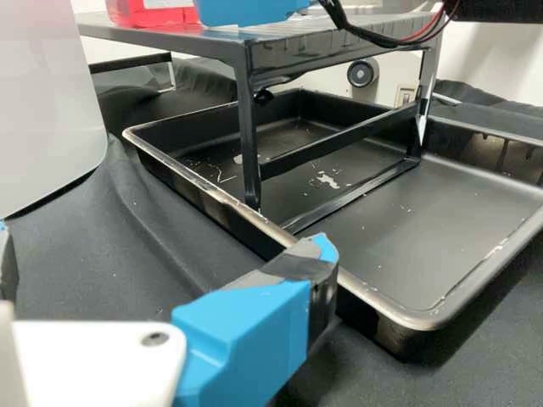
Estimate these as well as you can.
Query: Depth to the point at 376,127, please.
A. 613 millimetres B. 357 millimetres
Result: B.
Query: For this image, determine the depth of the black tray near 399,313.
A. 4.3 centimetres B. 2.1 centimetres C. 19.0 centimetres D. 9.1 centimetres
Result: C.
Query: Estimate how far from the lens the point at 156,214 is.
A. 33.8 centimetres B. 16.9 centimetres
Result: A.
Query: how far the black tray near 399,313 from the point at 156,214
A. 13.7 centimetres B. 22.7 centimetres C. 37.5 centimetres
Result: B.
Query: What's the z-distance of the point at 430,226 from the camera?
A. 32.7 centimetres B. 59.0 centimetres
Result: A.
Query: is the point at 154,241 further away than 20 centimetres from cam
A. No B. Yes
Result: B.
